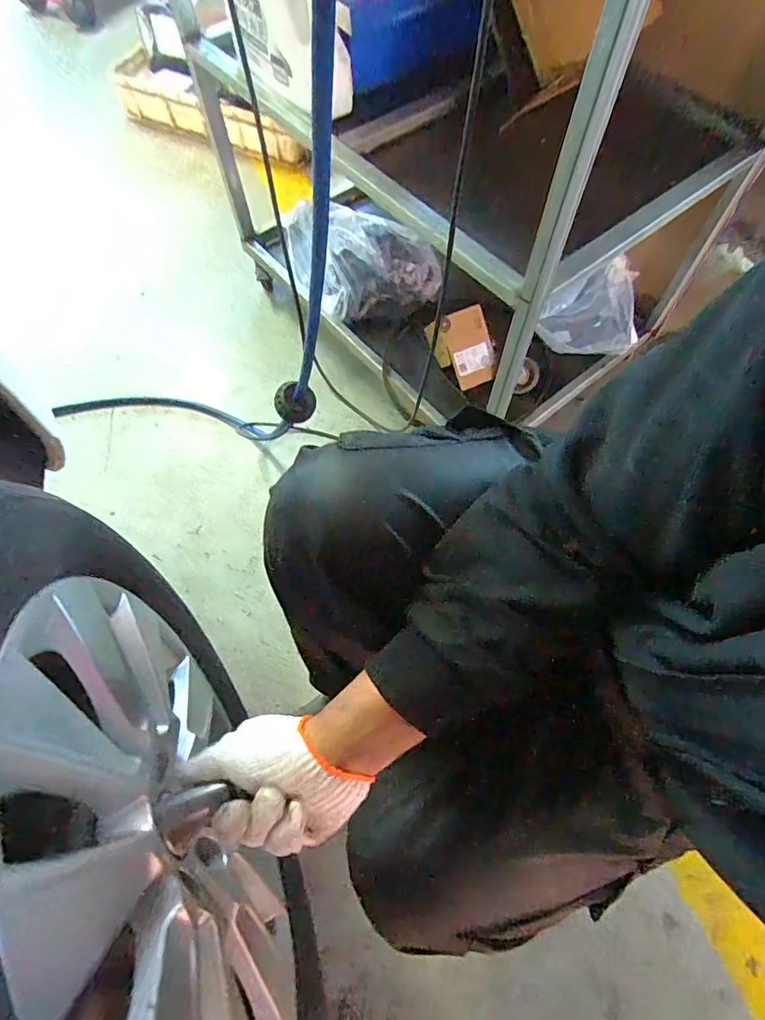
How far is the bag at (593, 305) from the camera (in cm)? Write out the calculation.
Endpoints: (535, 328), (636, 328)
Actual span ~ 20.5 cm
Apparent span = 636 - 535 = 101 px
Focal length ~ 490 px
Distance = focal length * actual span / apparent span = 490 * 20.5 / 101 = 99.5 cm
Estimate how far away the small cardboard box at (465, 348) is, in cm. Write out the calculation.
Endpoints: (452, 312), (477, 387)
Actual span ~ 15.8 cm
Apparent span = sqrt((477 - 452)**2 + (387 - 312)**2) = 79 px
Distance = focal length * actual span / apparent span = 490 * 15.8 / 79 = 98.0 cm
